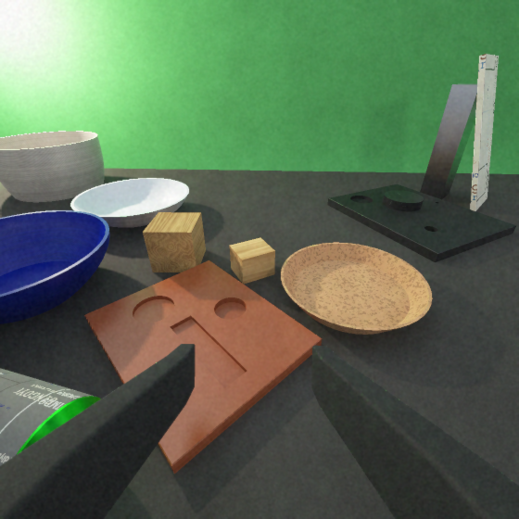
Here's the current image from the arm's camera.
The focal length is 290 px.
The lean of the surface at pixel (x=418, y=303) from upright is 36 degrees.
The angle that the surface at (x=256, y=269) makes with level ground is 90 degrees.
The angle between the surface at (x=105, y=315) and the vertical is 90 degrees.
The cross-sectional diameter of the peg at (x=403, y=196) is 4.9 cm.
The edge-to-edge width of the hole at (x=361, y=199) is 3.1 cm.
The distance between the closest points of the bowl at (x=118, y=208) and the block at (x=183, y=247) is 3.7 cm.
